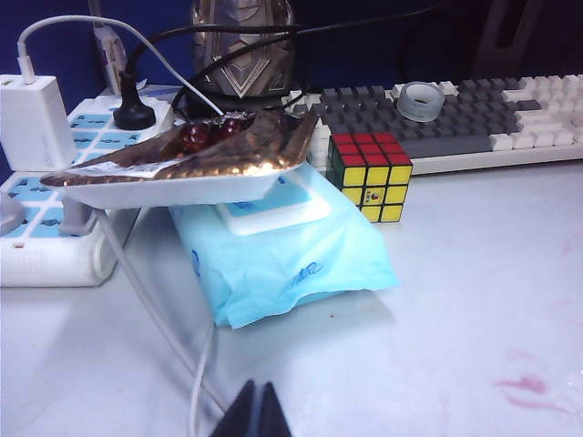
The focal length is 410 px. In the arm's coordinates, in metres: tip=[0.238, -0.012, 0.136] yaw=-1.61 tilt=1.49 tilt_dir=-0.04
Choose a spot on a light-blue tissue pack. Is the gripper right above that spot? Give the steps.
Light-blue tissue pack: at (256, 277)
Going straight down, the gripper lands: below the picture
Offset right in the picture ~ -0.016 m
Offset up in the picture ~ 0.123 m
Picture right, in the arm's axes = (cos(yaw), sin(yaw)) = (cos(-1.61), sin(-1.61)) = (-0.039, -0.999)
Picture up, in the arm's axes = (-sin(yaw), cos(yaw)) = (0.999, -0.039)
Move = offset right * picture right + offset up * picture up = -0.016 * (-0.039, -0.999) + 0.123 * (0.999, -0.039) = (0.124, 0.011) m
New position = tip + move = (0.238, -0.012) + (0.124, 0.011) = (0.362, -0.001) m
Distance to move = sqrt(0.124**2 + 0.011**2) = 0.124 m
Lined up (within 0.02 m)? 0.124 >= 0.02, so no
